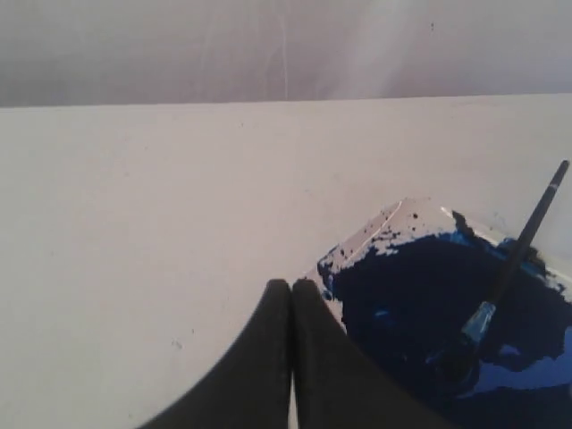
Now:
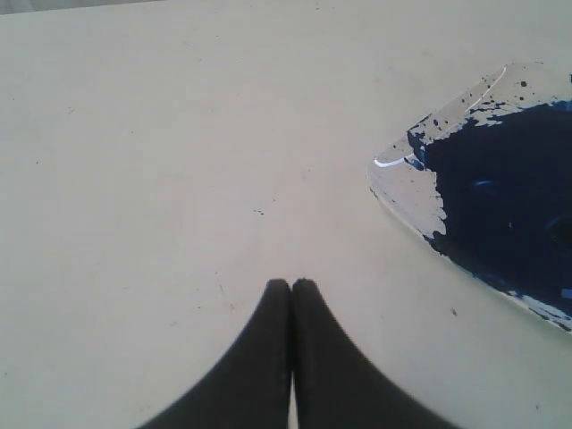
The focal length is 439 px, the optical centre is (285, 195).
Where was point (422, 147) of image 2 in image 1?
[330, 277]
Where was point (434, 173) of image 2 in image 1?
[341, 303]
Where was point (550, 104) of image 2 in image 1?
[437, 235]
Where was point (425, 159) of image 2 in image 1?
[333, 288]
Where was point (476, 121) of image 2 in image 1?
[377, 250]
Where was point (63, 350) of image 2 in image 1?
out of view
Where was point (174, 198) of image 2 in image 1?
[93, 330]
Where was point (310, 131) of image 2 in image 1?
[232, 254]
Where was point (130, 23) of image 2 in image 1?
[59, 127]
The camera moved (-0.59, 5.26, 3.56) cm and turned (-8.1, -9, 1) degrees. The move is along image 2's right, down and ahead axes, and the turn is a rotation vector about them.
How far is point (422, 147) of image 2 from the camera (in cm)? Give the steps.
In image 1: (330, 277)
Lens distortion: small
With the camera's turn undone = (330, 277) rotated by (8.1, 9, -1) degrees = (401, 214)
Shift in y = 214 − 147 = 67 px
Pixels from centre = 214 − 195 = 19 px
Depth = (focal length × move down − pixels from centre × move ahead) / shift = (439 × 5.26 − 19 × 3.56) / 67 = (2309.14 − 67.64) / 67 = 2241.5 / 67 = 33.5 cm
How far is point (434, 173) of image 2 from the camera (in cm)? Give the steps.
In image 1: (341, 303)
Lens distortion: small
With the camera's turn undone = (341, 303) rotated by (8.1, 9, -1) degrees = (412, 240)
Shift in y = 240 − 173 = 67 px
Pixels from centre = 240 − 195 = 45 px
Depth = (focal length × move down − pixels from centre × move ahead) / shift = (439 × 5.26 − 45 × 3.56) / 67 = (2309.14 − 160.2) / 67 = 2148.94 / 67 = 32.1 cm
